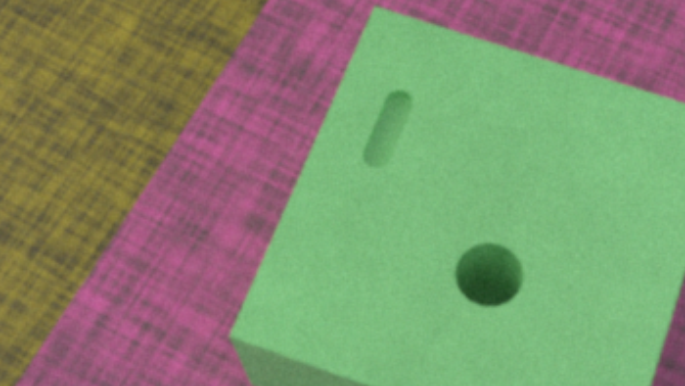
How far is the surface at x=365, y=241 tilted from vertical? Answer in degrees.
90
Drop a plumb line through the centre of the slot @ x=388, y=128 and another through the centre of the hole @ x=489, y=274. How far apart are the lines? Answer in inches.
2.0
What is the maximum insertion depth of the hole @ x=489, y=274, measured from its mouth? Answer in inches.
1.2
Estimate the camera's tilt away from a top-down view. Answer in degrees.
25
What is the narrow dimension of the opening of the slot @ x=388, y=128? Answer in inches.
0.3
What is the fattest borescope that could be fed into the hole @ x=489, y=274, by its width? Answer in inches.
0.7
